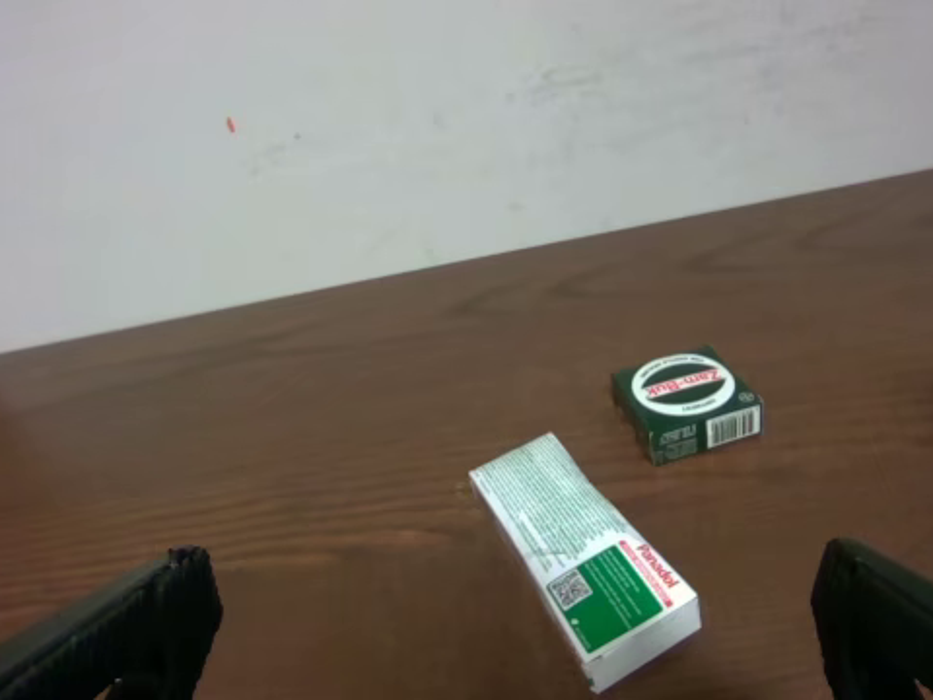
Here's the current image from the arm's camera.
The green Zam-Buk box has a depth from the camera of 33.5 cm.
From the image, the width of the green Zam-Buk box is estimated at 6.4 cm.
